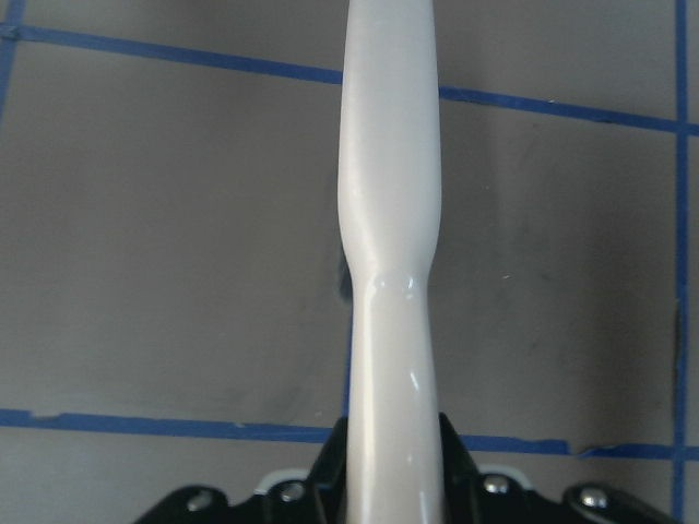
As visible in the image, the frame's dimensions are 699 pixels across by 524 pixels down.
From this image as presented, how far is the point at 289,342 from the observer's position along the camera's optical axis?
1.066 ft

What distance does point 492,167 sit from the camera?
0.357 metres

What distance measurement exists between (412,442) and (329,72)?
0.282m

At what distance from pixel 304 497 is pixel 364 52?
0.141m

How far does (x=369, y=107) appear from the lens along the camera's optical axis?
0.554 feet

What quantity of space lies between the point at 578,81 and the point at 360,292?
31.1cm

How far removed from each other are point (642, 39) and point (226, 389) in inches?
15.63

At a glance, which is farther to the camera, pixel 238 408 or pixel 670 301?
pixel 670 301

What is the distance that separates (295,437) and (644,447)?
24.2cm

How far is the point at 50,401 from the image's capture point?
0.302 m

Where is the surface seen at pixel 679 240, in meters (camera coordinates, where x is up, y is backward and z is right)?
(0.017, -0.371, 0.242)

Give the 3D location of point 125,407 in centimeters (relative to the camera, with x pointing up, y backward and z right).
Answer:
(-8.7, -30.7, -13.7)

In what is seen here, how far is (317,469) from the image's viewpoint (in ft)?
0.404

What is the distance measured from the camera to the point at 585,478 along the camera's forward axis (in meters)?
0.343

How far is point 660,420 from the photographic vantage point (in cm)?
35.4

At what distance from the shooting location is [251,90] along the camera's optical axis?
339 millimetres

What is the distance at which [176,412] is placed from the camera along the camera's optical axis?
311mm

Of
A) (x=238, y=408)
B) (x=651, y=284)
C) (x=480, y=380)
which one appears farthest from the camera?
(x=651, y=284)

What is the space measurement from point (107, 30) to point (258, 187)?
0.141 metres

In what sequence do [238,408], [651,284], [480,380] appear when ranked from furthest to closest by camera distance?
1. [651,284]
2. [480,380]
3. [238,408]

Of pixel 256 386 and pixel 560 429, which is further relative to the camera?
pixel 560 429

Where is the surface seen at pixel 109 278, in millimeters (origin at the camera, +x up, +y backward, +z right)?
(-9, -314, -149)

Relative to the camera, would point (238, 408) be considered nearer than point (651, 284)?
Yes
